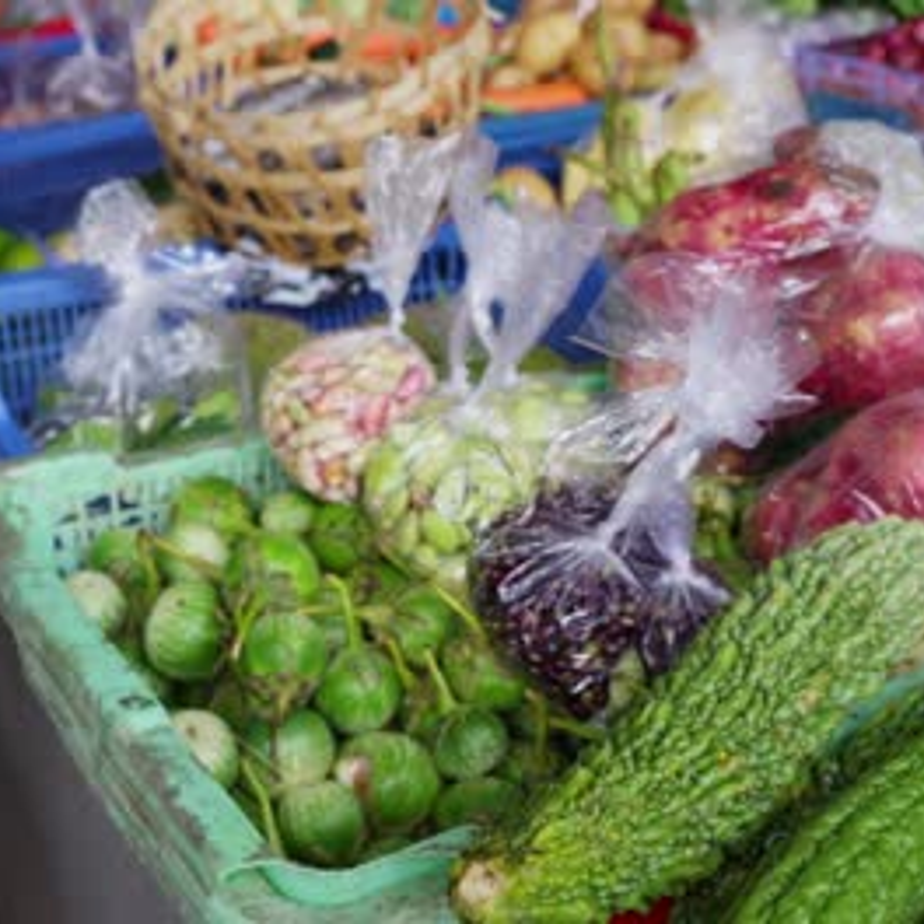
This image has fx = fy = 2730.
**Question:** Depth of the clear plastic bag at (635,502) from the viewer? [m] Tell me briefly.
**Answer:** 1.29m.

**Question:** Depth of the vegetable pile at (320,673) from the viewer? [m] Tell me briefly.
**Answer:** 1.27m.

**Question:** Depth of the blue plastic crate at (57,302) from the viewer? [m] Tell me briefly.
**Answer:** 1.89m.

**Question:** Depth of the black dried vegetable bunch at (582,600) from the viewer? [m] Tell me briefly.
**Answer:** 1.26m.

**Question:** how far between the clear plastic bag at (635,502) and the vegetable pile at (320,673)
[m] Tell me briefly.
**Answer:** My estimate is 0.17m.

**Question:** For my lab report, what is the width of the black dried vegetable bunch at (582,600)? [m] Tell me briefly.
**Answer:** 0.10m or so.

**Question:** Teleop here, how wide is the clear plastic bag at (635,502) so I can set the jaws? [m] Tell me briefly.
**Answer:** 0.10m or so.

